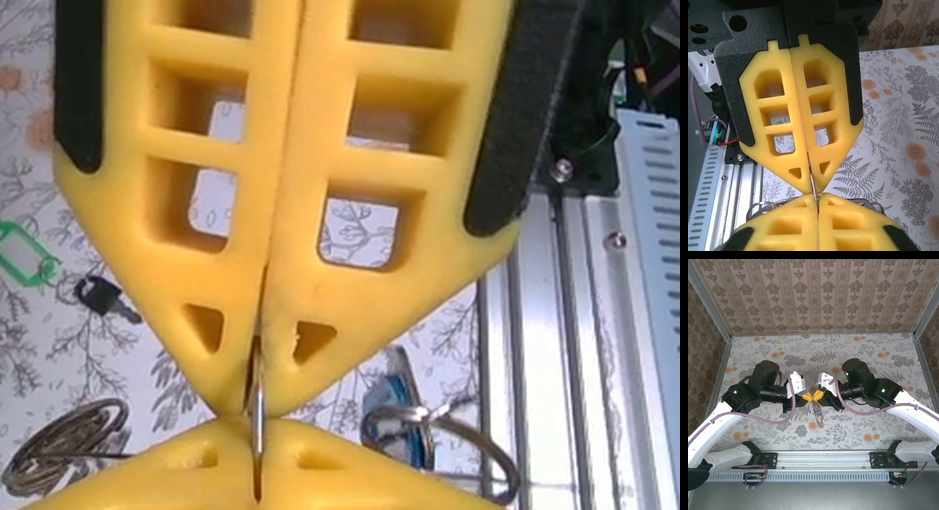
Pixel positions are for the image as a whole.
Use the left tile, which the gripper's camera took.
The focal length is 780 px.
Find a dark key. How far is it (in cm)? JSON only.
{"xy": [100, 296], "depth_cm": 42.1}
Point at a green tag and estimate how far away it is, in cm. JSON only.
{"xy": [21, 252], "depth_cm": 43.6}
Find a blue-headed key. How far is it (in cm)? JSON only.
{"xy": [400, 391], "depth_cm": 39.4}
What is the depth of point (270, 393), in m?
0.089
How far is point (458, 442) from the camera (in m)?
0.383
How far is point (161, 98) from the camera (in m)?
0.085
